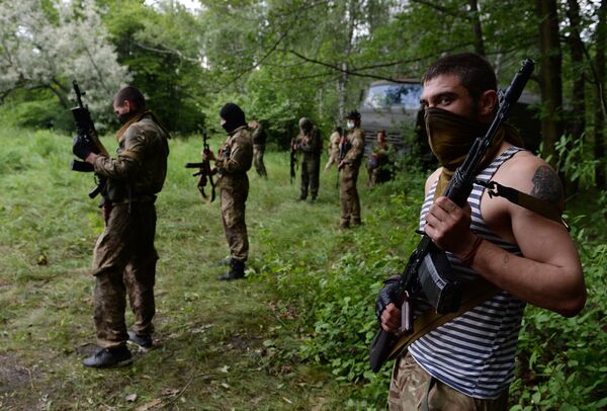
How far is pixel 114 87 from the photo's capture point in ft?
67.8

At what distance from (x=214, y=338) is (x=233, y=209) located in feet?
6.08

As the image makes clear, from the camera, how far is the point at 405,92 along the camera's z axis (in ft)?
30.0

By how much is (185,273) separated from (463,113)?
4.51m

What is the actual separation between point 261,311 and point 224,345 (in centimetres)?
63

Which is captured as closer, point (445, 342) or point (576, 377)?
point (445, 342)

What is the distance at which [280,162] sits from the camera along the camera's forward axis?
48.1ft

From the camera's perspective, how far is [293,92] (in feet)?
24.6

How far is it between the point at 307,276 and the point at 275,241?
2.39m

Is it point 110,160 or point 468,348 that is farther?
point 110,160

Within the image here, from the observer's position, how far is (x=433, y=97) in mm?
1440

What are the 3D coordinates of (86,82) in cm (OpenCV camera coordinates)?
(-958, -542, 2002)

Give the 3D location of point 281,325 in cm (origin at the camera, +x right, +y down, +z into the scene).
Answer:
(-20, 108, 407)

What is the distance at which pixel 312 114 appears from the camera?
1661 cm

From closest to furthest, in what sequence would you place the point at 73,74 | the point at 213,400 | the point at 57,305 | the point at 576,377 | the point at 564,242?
the point at 564,242
the point at 576,377
the point at 213,400
the point at 57,305
the point at 73,74

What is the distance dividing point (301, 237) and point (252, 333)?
298 cm

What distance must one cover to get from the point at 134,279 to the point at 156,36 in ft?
71.2

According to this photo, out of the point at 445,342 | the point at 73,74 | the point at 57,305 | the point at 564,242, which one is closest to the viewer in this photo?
the point at 564,242

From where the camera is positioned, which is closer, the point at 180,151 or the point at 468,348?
the point at 468,348

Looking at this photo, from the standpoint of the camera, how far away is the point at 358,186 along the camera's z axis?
37.5 ft

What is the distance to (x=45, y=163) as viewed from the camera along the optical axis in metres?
9.87

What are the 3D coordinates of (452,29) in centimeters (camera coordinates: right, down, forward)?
(228, -268, 694)

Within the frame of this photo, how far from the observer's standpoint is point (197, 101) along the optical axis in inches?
904
